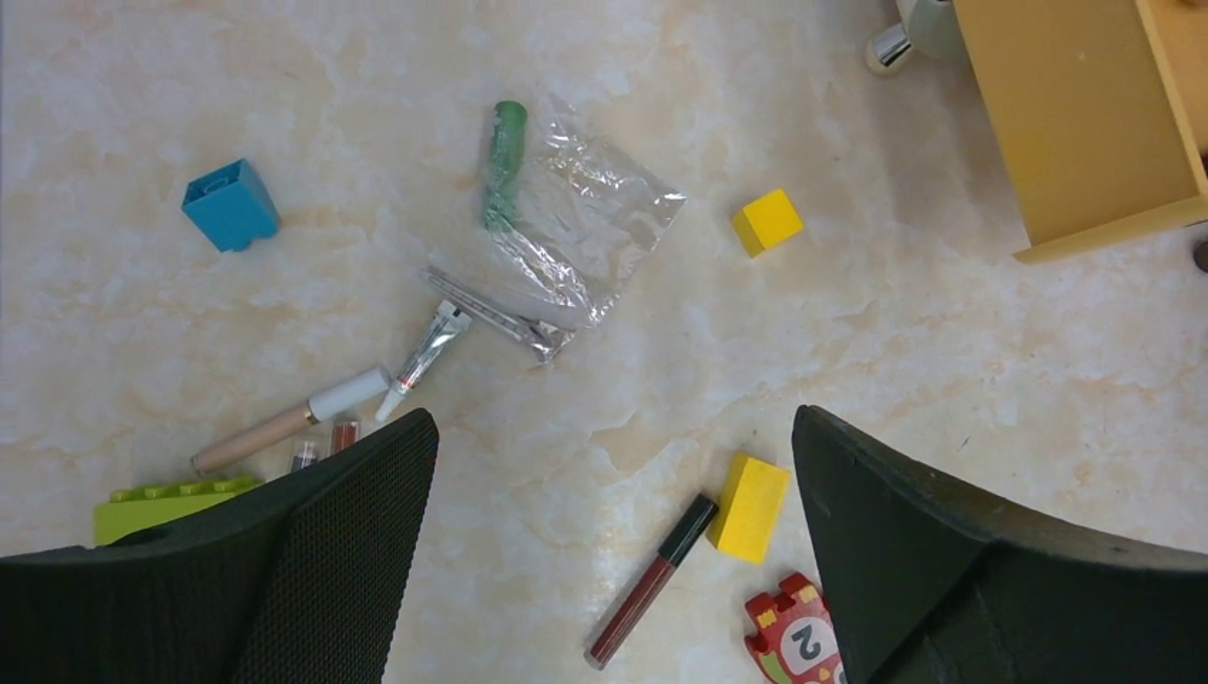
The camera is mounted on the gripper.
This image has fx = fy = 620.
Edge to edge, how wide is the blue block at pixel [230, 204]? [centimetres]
3.7 centimetres

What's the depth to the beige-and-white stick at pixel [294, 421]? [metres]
0.312 metres

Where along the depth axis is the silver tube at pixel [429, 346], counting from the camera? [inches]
12.7 inches

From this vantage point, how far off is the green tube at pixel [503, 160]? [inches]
12.9 inches

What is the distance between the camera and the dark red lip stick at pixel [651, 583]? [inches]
12.5 inches

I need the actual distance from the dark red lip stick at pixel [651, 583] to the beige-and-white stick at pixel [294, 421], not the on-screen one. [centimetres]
20.1 centimetres

